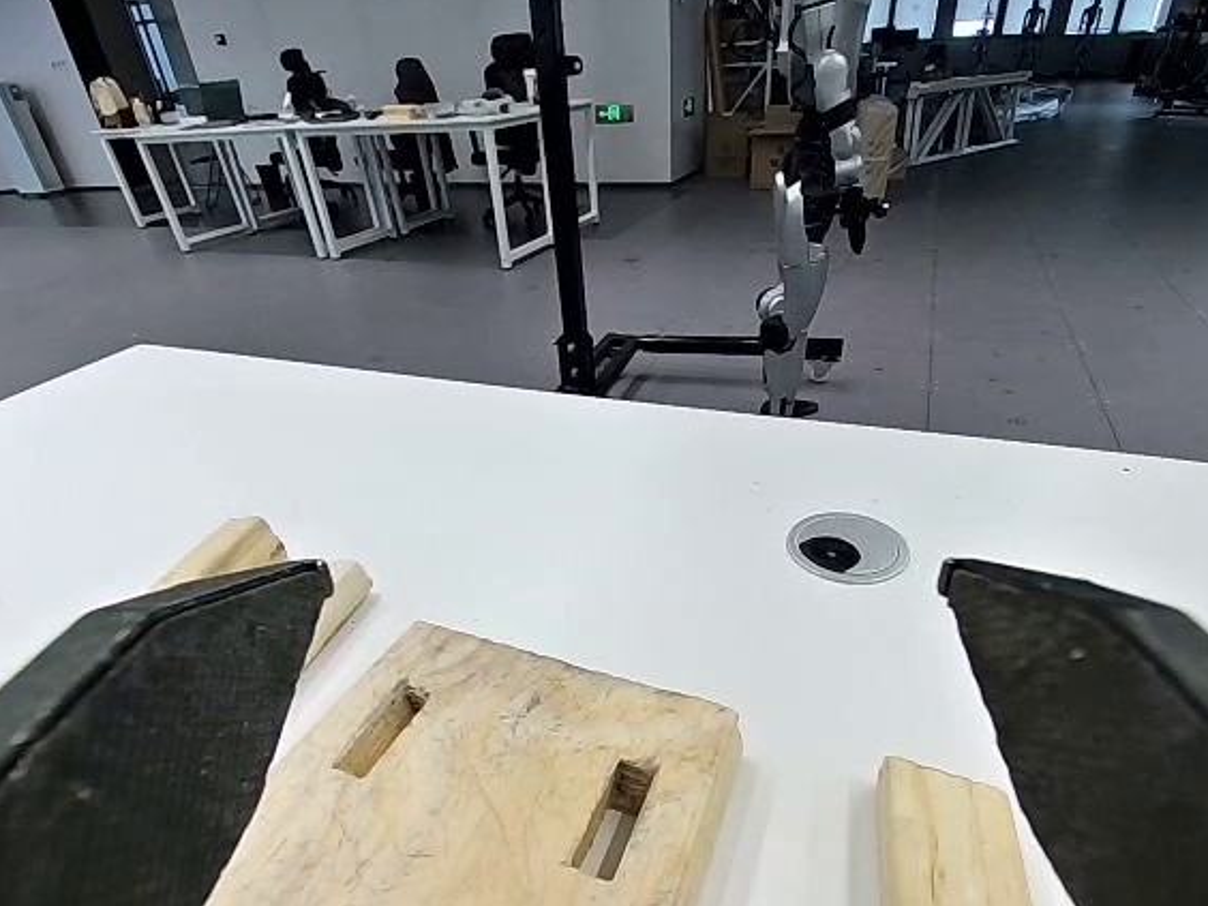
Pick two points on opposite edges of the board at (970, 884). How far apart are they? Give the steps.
True size ~ 3.7 cm
Endpoints: (880, 888), (1024, 883)
Size in pixels = sqrt((1024 - 880)**2 + (888 - 883)**2) = 144 px
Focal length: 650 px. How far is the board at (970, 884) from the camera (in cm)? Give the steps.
Distance = focal length * true size / size in pixels = 650 * 3.7 / 144 = 16.7 cm
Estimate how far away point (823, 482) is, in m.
0.378
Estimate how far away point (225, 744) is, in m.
0.073
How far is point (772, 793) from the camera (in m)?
0.226
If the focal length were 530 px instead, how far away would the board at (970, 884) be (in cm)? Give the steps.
Distance = focal length * true size / size in pixels = 530 * 3.7 / 144 = 13.6 cm
